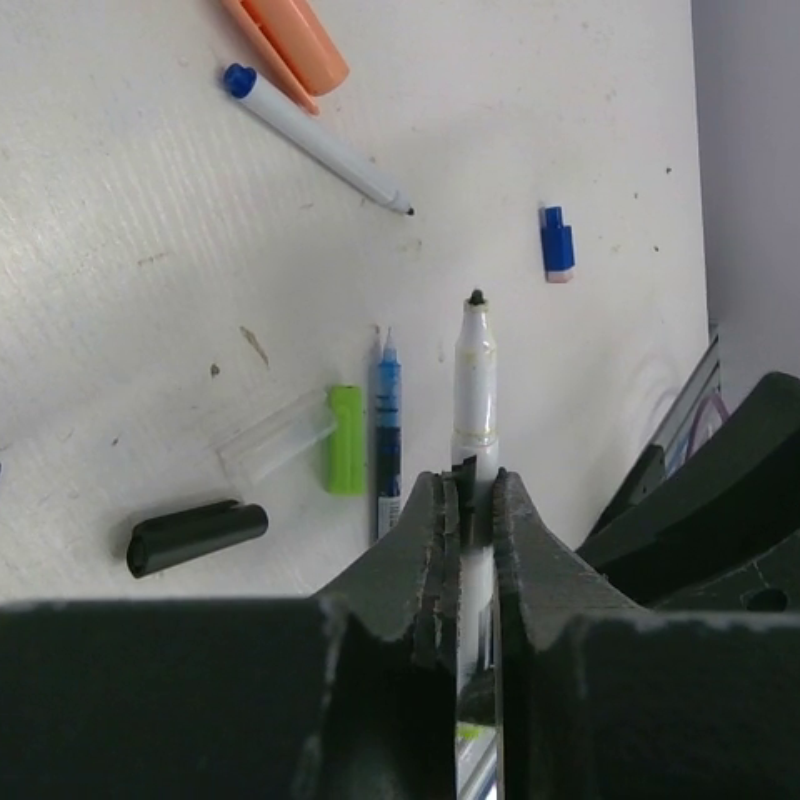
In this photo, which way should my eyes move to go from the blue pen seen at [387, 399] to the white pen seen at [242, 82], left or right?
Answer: Left.
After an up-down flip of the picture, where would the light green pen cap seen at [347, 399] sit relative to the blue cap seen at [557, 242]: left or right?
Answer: Left.
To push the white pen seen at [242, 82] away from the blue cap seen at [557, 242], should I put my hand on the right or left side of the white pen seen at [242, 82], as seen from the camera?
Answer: Right.
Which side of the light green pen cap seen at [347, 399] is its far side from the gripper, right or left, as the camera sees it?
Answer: Left.
